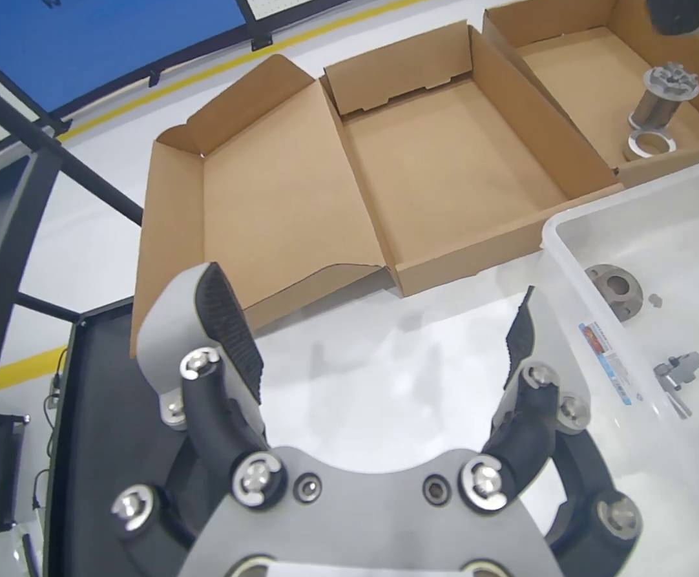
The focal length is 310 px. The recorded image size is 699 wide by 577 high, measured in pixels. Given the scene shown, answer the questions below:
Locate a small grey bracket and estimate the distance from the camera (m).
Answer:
[678, 373], 0.223 m

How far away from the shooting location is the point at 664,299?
25.9 cm

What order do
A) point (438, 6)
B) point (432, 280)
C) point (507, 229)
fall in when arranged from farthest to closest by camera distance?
1. point (438, 6)
2. point (432, 280)
3. point (507, 229)

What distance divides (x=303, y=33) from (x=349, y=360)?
1.59 metres

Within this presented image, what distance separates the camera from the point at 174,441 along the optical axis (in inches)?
3.32

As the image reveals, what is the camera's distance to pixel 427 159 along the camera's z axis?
0.37 m

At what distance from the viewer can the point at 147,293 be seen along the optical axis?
12.08 inches

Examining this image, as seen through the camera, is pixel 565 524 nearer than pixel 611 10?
Yes

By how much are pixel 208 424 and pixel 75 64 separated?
2180mm

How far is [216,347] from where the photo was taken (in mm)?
90

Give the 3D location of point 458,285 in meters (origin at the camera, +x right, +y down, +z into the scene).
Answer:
(0.108, -0.003, 0.303)

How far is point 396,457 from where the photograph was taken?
263 mm

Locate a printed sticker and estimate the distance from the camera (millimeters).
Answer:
(606, 356), 198 millimeters

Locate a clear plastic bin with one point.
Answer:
[552, 236]

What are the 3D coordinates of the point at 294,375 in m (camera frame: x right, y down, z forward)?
(-0.054, 0.086, 0.310)

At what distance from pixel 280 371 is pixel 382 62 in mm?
393

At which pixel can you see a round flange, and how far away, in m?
(613,287), 0.262 m

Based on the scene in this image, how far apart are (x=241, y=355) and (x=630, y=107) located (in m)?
0.51

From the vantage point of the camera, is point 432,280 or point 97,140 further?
point 97,140

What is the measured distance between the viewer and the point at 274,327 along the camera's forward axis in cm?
33.3

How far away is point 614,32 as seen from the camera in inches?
15.21
